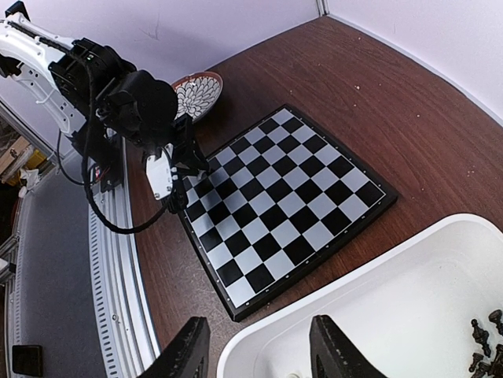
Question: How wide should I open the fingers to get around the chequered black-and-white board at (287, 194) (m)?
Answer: 0.281 m.

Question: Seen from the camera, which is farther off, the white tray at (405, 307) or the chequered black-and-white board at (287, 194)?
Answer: The chequered black-and-white board.

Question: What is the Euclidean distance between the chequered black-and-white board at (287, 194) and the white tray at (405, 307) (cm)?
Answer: 23.0 cm.

